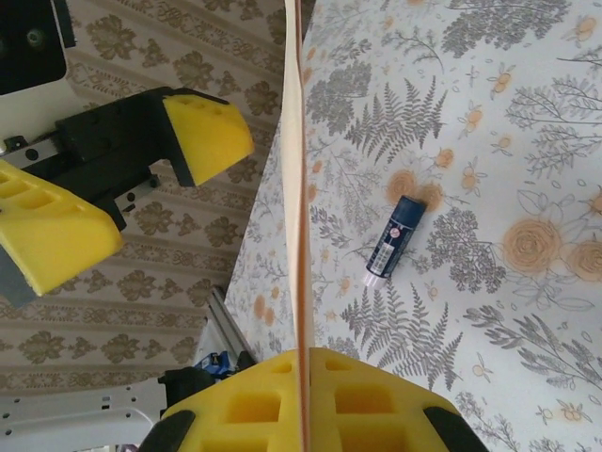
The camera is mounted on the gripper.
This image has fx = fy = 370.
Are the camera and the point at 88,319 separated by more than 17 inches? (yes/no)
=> Yes.
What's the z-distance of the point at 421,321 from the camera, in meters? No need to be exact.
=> About 0.34 meters.
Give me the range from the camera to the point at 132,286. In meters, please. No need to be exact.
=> It's roughly 0.72 meters from the lens.
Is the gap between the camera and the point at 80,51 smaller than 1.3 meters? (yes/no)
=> Yes.
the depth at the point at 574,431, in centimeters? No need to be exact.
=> Roughly 23 centimeters from the viewpoint.
